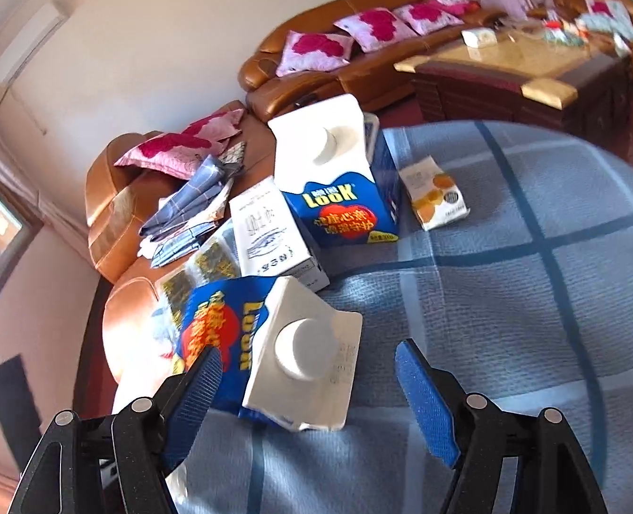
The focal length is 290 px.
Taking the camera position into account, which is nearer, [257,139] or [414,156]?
[414,156]

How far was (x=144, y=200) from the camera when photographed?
3.542ft

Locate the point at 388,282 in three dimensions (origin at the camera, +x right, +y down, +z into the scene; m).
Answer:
(0.048, 0.017, 0.192)

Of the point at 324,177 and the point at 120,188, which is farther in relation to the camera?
the point at 120,188

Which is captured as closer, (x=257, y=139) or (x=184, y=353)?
(x=184, y=353)

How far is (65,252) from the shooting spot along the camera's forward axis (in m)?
1.770

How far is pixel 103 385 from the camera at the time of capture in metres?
1.331

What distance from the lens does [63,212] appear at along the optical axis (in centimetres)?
183.0

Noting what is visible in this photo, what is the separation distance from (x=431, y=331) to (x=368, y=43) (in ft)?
7.103

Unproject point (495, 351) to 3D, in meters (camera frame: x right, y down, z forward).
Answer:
(0.098, 0.050, 0.132)

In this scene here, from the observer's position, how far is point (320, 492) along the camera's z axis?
0.400ft

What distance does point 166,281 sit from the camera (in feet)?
0.995

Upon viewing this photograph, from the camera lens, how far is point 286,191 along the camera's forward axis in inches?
8.44

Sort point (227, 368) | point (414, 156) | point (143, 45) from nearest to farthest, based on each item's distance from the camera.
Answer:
point (227, 368)
point (414, 156)
point (143, 45)

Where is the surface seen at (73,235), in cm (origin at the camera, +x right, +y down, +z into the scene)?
(-206.1, -21.5, 184.8)

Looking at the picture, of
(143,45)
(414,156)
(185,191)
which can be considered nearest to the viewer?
(414,156)

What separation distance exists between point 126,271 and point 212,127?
985 mm

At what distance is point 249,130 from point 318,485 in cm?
169.2

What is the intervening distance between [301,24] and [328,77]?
795 mm

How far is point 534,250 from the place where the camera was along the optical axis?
0.524ft

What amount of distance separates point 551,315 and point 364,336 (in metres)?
0.124

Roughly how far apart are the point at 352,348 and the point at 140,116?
2591 millimetres

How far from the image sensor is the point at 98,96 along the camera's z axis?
163.0cm
